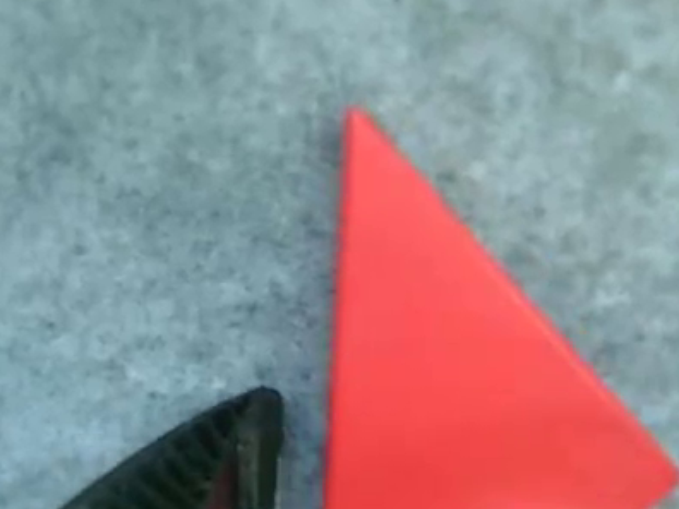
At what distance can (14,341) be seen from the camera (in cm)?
11.6

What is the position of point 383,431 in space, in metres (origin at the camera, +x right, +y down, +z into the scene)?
(0.006, 0.024, 0.106)

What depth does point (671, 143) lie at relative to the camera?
11.1 centimetres

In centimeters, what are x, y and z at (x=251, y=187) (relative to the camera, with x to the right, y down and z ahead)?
(-1.3, -1.0, 11.4)

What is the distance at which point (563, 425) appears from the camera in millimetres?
105

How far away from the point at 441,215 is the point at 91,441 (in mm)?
63

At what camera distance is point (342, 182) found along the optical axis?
11.0cm

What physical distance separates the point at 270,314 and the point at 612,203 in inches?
2.05

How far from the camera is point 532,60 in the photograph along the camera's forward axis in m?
0.11

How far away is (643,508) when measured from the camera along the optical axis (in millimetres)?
109

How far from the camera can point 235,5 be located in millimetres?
112

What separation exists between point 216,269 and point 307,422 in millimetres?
26

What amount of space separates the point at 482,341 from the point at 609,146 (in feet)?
0.11

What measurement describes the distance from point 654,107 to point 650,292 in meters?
0.03

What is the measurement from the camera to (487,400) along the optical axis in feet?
0.34

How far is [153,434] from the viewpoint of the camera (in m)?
0.12

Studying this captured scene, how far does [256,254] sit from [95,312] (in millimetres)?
26

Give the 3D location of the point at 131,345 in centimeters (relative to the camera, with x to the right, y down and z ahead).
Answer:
(-3.1, 1.4, 11.6)
